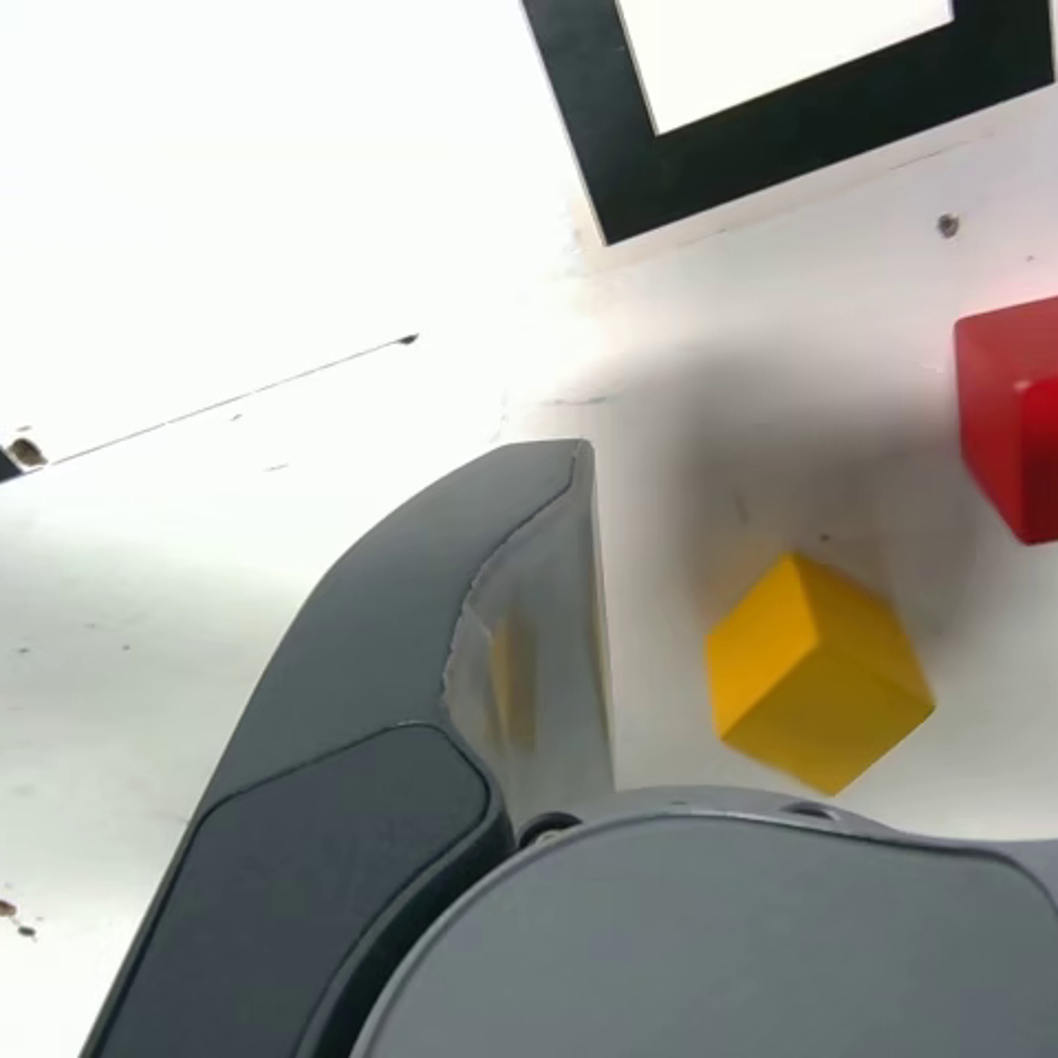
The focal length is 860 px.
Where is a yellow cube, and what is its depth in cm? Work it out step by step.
Pixel: (812, 662)
Opposite edges: (738, 606), (885, 753)
Size in the image = √((885 − 738)² + (753 − 606)²) = 208 px
Actual size ≈ 5.4 cm
Depth = focal length × actual size ÷ size in the image = 860 × 5.4 ÷ 208 = 22.3 cm
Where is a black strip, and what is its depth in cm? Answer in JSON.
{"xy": [992, 56], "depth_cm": 17.2}
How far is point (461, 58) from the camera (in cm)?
17.6
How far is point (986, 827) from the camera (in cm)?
29.4
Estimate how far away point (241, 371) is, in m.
0.21
